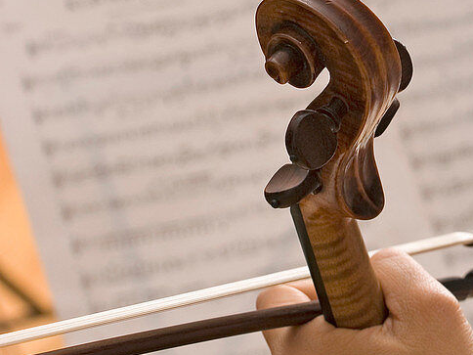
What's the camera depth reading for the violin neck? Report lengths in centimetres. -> 85.5 cm
